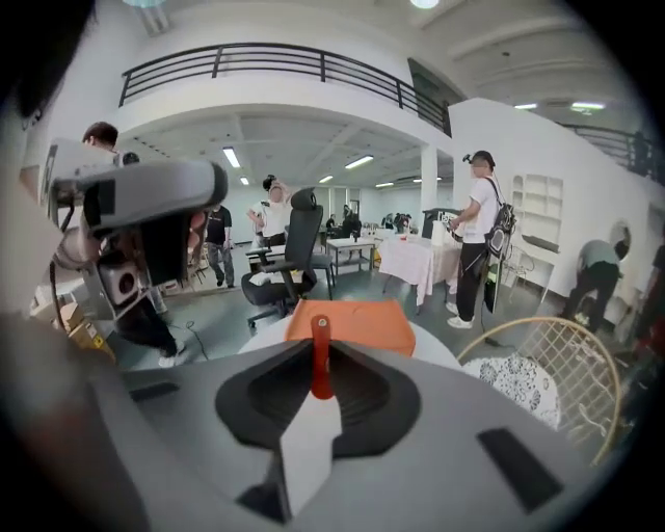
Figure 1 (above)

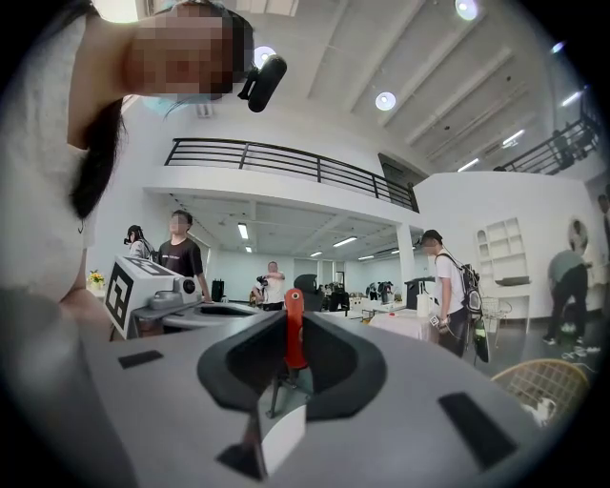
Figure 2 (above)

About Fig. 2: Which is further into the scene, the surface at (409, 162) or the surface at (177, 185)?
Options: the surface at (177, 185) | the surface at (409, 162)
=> the surface at (409, 162)
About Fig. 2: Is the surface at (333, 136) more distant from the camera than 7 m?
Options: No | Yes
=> No
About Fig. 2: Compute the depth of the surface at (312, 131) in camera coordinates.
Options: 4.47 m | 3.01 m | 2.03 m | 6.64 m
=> 3.01 m
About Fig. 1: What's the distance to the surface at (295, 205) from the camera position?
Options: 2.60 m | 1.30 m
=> 1.30 m
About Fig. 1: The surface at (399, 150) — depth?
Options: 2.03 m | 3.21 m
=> 3.21 m
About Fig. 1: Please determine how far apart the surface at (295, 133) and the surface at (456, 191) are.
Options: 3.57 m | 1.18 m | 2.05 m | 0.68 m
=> 3.57 m
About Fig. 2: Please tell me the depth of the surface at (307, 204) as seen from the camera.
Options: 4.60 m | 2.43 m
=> 2.43 m
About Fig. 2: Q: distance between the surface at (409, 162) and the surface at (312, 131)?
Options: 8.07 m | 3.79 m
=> 3.79 m
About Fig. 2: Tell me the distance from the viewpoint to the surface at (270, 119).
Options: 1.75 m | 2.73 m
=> 2.73 m
